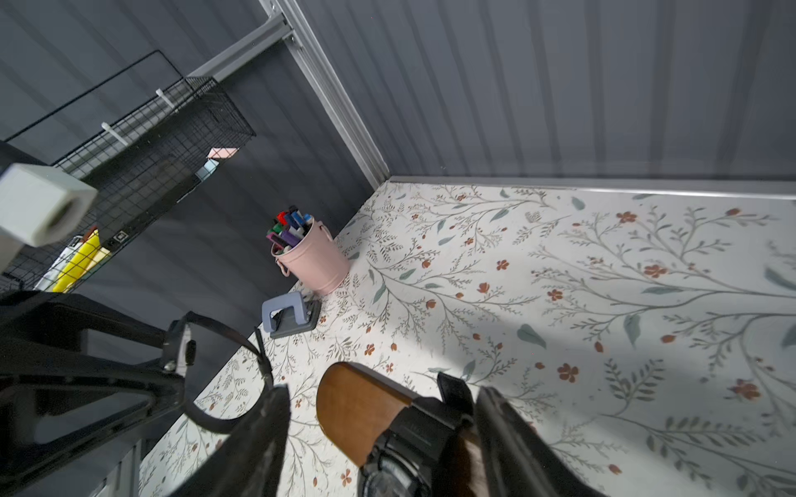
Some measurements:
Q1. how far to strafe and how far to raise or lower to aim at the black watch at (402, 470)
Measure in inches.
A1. right 0.3 and down 2.1

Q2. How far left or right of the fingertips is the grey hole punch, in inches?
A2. left 6.1

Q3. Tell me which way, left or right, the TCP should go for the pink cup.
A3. left

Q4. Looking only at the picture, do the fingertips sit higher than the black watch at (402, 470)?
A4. yes

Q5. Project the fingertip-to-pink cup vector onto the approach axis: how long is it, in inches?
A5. 14.2

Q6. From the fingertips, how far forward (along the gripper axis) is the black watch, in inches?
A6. 0.3

